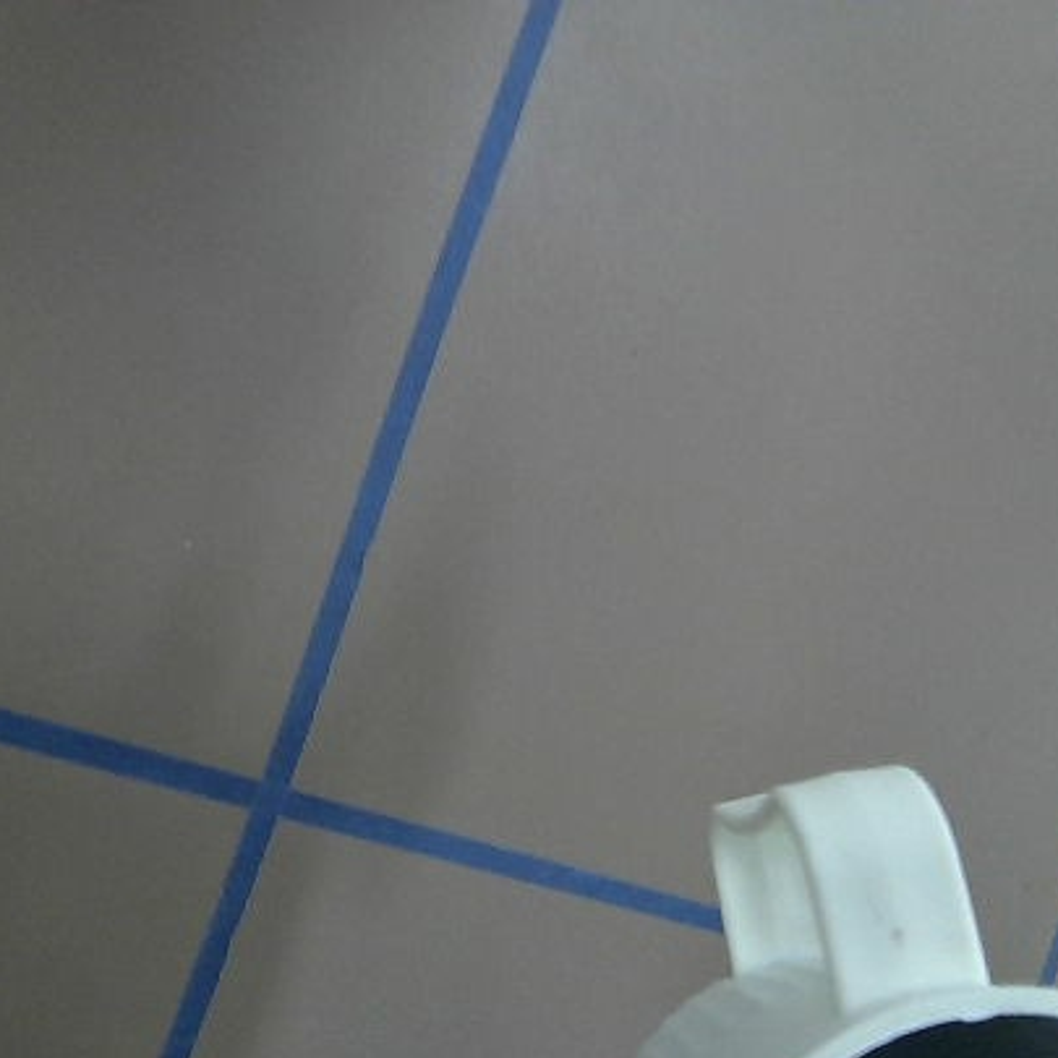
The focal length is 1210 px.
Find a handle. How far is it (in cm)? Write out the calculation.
Pixel: (842, 876)
Edge pixels: (816, 781), (868, 1004)
Size in pixels = sqrt((868 - 816)^2 + (1004 - 781)^2) = 229 px
True size: about 2.7 cm
Depth = focal length * true size / size in pixels = 1210 * 2.7 / 229 = 14.3 cm
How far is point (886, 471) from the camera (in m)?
0.51
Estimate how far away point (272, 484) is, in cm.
39.5
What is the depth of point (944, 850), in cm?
14.4
